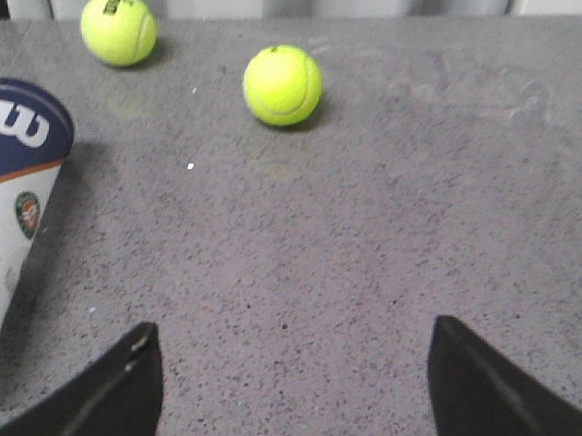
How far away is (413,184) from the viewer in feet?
1.414

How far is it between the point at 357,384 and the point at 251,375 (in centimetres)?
6.1

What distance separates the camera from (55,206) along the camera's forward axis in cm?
39.7

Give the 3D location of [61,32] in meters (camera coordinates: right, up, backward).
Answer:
(-0.245, 0.199, -0.578)

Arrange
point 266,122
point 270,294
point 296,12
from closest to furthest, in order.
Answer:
1. point 270,294
2. point 266,122
3. point 296,12

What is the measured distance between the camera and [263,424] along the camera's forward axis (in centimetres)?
29.0

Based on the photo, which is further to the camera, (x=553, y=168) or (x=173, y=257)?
(x=553, y=168)

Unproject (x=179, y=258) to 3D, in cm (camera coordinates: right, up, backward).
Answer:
(-7.6, -2.8, -36.7)

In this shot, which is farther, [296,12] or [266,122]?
[296,12]

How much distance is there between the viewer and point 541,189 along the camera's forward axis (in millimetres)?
435

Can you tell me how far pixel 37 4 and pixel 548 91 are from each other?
545mm

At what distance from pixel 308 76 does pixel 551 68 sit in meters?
0.297

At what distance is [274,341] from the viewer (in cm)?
32.5

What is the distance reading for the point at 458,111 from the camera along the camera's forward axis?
508 millimetres

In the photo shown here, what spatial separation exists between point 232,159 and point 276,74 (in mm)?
78

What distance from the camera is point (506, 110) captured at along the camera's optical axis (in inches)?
20.17

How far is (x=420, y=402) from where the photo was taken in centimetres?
30.3

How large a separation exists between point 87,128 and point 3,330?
0.201 m

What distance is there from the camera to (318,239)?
0.385 m

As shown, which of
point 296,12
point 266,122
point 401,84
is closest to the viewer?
point 266,122

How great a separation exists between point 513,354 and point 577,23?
1.656 ft

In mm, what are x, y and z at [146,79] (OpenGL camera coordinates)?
(-139, 135, -522)
